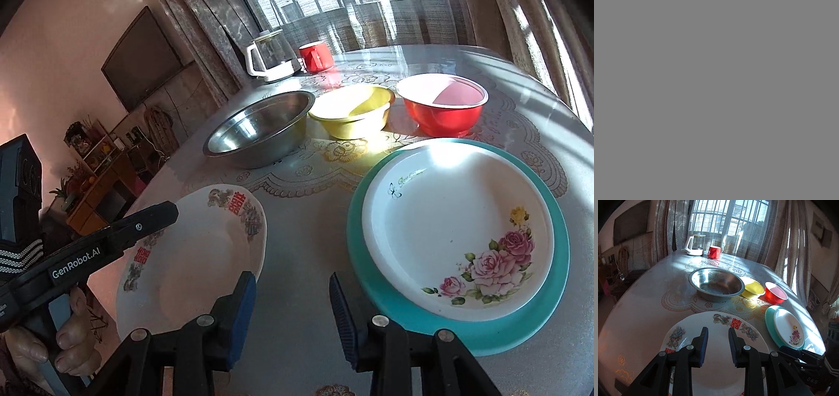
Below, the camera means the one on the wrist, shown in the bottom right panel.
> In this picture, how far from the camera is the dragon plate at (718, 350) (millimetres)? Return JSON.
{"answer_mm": 167}
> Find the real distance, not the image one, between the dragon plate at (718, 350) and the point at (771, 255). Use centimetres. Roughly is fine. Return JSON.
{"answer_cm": 117}
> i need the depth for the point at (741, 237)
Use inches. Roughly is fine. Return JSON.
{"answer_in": 34}
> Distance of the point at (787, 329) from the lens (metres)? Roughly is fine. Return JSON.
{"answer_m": 0.24}
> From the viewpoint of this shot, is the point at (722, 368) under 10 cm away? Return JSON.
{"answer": false}
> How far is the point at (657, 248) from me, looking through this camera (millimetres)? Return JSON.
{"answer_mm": 828}
